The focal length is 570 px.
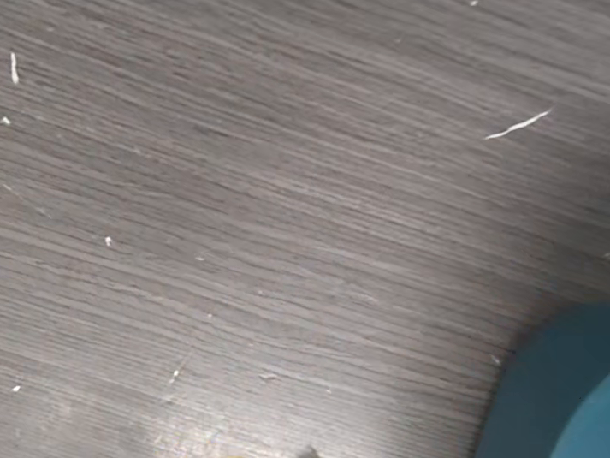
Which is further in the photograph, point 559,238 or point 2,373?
point 559,238

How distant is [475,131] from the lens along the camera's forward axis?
232 mm

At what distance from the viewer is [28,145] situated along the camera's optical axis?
21.0cm

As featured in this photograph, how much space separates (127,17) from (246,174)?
0.067 metres

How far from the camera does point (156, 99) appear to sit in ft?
0.704

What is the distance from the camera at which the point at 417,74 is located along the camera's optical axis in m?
0.226

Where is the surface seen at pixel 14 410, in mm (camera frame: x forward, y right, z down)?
(221, -123, 71)

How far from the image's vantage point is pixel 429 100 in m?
0.228

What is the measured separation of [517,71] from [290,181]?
88 mm

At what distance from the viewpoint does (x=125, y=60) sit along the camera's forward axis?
212 millimetres

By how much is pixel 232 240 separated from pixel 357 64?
0.245ft

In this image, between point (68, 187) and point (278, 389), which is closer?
point (68, 187)

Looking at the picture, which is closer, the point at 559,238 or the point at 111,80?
the point at 111,80

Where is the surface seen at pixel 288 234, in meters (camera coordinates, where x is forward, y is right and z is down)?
(0.227, -0.007, 0.003)

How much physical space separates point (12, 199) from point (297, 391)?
0.135 m

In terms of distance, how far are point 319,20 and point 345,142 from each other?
0.135 feet

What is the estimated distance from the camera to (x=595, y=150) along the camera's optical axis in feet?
0.783

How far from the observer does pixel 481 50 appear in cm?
22.9

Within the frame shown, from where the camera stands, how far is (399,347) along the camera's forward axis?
0.238 metres

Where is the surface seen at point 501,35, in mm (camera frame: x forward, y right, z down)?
(229, 67, -62)

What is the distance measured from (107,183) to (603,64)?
0.185 meters
